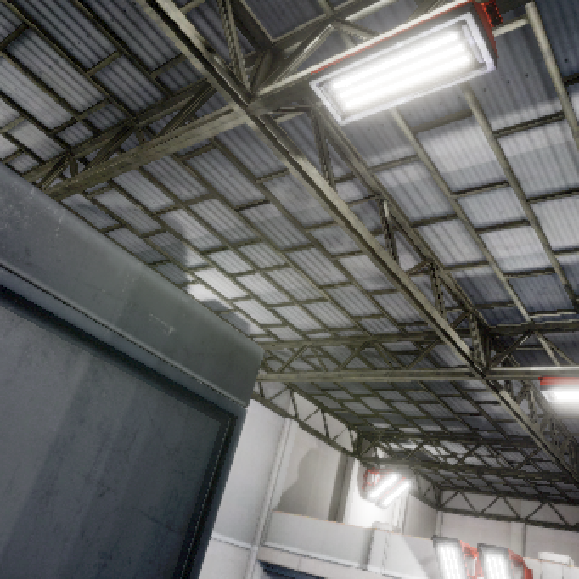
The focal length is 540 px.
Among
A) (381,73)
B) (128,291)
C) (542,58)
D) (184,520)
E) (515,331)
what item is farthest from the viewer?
(515,331)

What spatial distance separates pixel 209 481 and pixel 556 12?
226 inches

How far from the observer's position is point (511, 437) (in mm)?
17191

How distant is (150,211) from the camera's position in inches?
430

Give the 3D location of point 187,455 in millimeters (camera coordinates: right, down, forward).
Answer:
(-477, 779, 2537)

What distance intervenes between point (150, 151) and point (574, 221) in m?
6.29

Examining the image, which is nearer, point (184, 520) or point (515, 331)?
point (184, 520)

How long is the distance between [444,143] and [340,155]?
146 centimetres

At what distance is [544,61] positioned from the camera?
6.11 metres

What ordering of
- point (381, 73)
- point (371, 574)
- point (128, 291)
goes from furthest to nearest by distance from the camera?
1. point (371, 574)
2. point (381, 73)
3. point (128, 291)

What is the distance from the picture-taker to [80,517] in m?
2.10

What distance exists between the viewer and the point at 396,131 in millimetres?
7530

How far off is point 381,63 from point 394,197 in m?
3.94

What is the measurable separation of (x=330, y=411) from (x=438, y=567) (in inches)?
318

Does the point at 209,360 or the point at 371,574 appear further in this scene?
the point at 371,574

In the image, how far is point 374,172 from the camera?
8.24 meters

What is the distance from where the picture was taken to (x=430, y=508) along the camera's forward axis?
24819mm

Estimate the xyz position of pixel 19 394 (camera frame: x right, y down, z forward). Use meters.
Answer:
(-0.99, 0.38, 1.98)

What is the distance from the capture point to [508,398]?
1204cm

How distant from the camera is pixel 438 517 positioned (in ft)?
82.5

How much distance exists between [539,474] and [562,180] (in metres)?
12.1

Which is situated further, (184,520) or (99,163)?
(99,163)

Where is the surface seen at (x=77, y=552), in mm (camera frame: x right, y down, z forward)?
(-814, 1009, 2079)
